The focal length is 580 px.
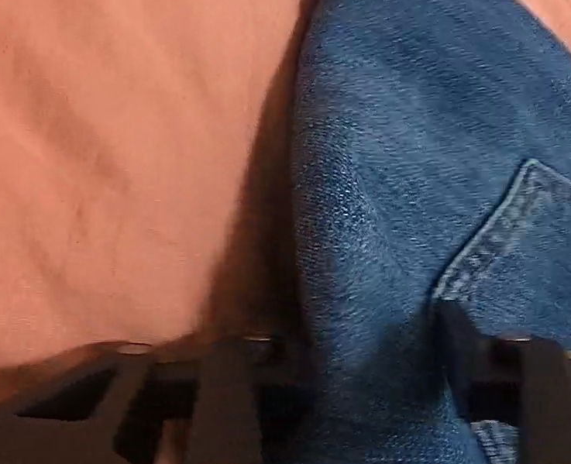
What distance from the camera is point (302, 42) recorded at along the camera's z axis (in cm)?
15.6

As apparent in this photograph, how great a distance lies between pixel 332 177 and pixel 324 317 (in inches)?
1.35

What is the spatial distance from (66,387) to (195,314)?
0.046 metres

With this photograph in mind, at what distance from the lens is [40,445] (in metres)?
0.070

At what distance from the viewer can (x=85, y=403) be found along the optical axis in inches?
3.59

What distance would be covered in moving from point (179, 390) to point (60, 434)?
0.027 meters

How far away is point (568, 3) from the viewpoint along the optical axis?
0.331m

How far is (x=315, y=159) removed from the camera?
13.9 cm

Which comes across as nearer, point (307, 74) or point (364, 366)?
point (364, 366)

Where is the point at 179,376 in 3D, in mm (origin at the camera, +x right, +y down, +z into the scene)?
(-19, 25, 97)

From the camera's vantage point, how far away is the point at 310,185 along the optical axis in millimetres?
137

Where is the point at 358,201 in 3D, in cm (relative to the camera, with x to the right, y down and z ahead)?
(1.7, -0.7, 13.7)

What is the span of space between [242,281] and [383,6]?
0.300ft

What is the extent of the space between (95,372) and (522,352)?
0.242ft

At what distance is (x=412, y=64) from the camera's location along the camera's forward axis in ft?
0.537

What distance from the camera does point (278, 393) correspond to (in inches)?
3.75

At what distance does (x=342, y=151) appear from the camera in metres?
0.141

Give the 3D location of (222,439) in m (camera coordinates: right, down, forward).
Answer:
(-0.009, 0.028, 0.075)

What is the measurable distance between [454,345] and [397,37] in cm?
9.6
